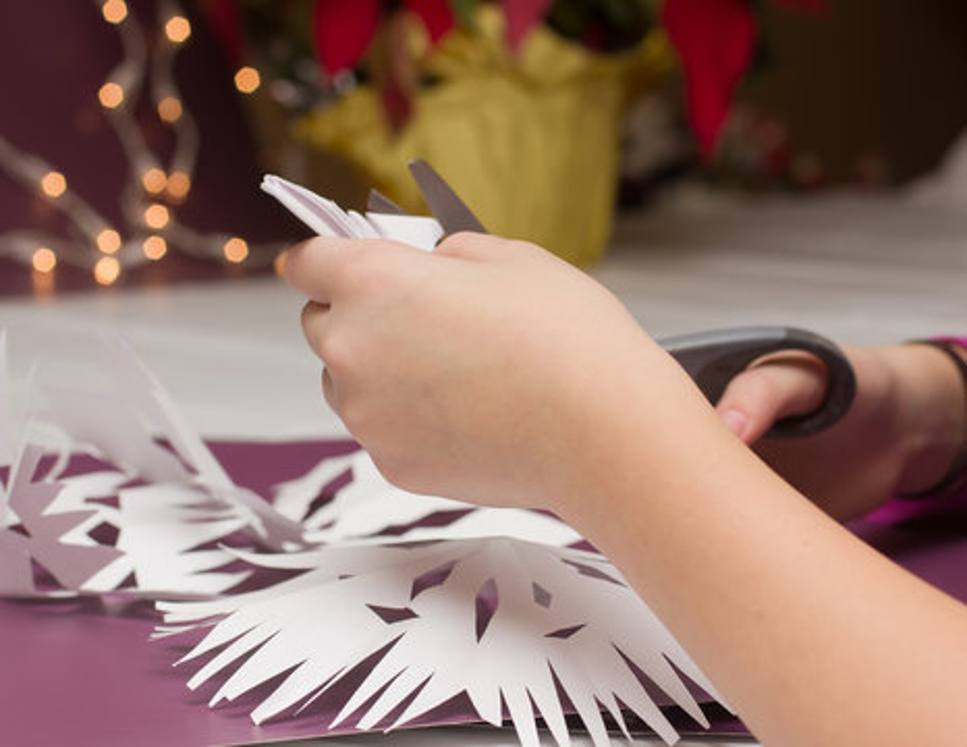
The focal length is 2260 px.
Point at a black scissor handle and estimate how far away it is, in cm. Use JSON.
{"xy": [754, 345], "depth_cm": 84.0}
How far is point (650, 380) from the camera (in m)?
0.69
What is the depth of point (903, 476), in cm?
93.8
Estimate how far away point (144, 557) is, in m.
0.82
